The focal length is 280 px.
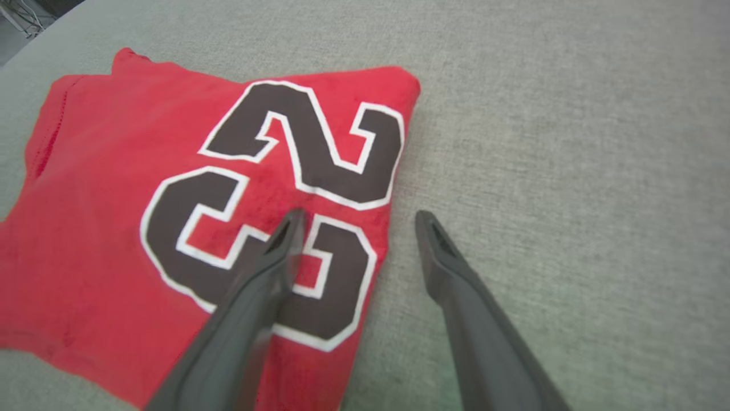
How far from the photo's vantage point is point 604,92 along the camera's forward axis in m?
0.123

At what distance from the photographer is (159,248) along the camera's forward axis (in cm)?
9.3

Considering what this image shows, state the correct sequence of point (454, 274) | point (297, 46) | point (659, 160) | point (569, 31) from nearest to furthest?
1. point (454, 274)
2. point (659, 160)
3. point (569, 31)
4. point (297, 46)

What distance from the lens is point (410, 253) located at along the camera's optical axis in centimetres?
10.5

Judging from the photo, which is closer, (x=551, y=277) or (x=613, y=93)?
(x=551, y=277)

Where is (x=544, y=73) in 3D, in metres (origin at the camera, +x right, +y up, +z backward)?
(0.088, 0.062, -0.134)

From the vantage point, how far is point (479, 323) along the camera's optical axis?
65 millimetres

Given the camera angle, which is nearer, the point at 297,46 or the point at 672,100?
the point at 672,100

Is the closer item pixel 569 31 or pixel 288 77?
pixel 288 77

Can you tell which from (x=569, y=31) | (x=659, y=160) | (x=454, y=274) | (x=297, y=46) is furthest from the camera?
(x=297, y=46)

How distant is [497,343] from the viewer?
60mm

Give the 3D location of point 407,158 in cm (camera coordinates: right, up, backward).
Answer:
(1.9, 1.9, -12.4)

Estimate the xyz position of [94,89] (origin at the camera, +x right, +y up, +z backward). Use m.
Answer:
(-0.155, 0.065, -0.154)

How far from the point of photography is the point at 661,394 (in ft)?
0.246

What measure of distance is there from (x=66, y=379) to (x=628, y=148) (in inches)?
10.03

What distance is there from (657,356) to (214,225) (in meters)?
0.145

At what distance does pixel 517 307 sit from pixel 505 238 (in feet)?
0.078

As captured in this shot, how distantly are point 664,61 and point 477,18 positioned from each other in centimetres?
9.6

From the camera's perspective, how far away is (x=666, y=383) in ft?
0.248

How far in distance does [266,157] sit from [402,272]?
66 millimetres

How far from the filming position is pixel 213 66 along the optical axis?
0.615 feet

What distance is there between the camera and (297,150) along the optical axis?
106mm

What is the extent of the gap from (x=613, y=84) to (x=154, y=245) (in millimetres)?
200
